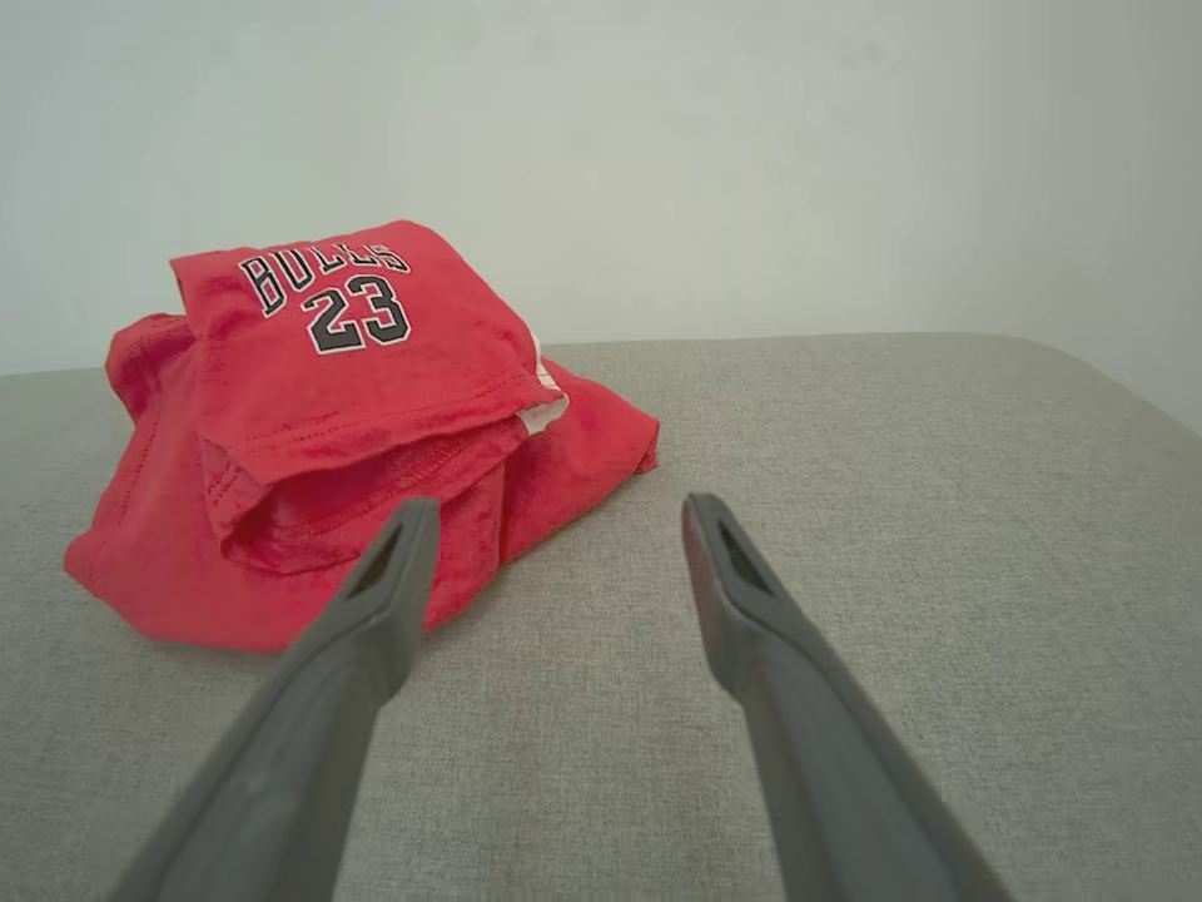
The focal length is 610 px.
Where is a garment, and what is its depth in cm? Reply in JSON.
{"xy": [344, 390], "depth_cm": 21.6}
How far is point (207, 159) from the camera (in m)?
0.568
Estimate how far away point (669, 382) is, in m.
0.412
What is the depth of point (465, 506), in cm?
24.1
